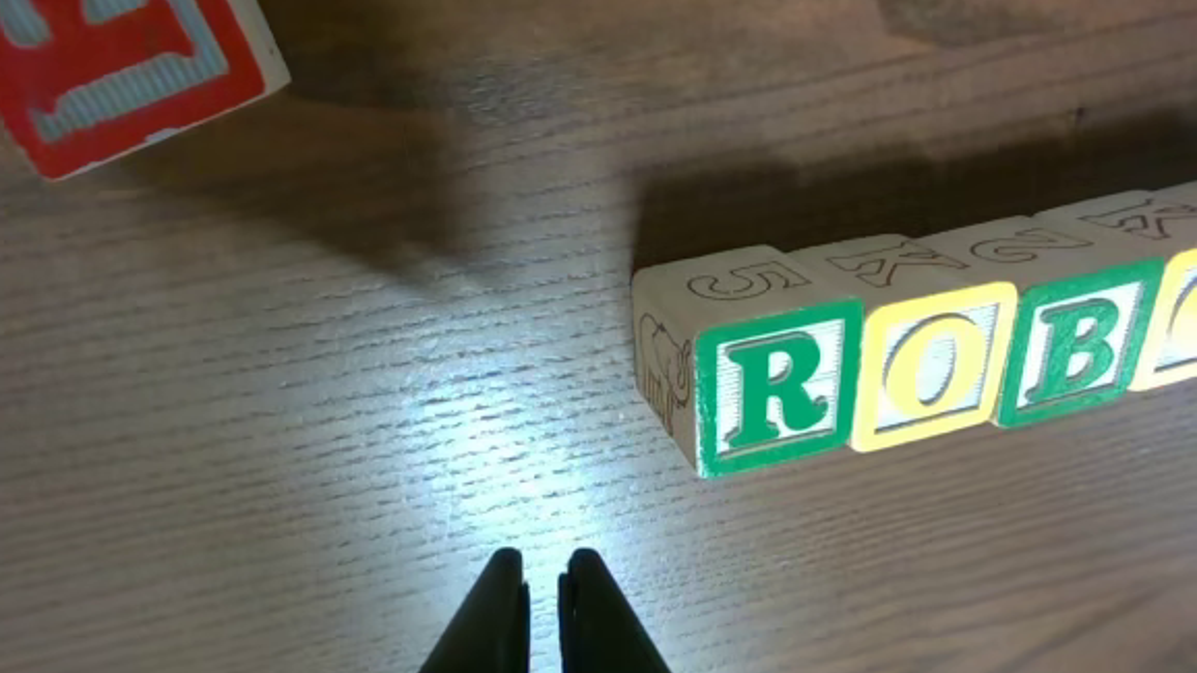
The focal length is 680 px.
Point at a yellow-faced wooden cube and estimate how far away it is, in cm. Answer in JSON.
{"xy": [937, 330], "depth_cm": 11.8}
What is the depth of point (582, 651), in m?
0.067
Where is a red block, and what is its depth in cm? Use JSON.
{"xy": [108, 59], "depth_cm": 7.5}
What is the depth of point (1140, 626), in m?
0.231
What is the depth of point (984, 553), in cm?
19.7
